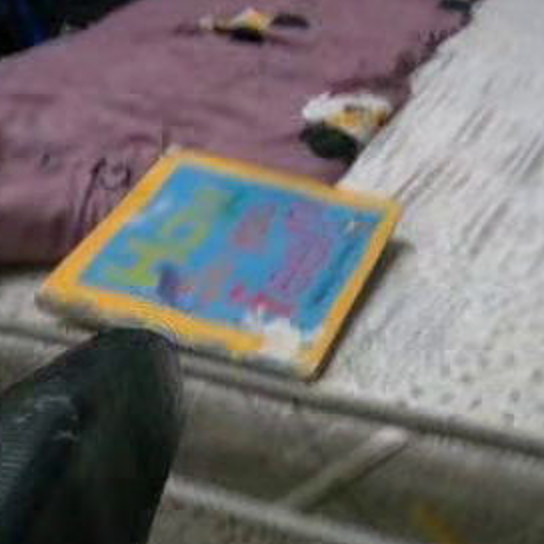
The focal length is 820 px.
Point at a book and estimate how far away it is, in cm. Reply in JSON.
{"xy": [241, 259], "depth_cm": 52.6}
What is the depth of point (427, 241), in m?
0.582
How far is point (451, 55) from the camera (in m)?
0.921
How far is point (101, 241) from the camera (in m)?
0.532
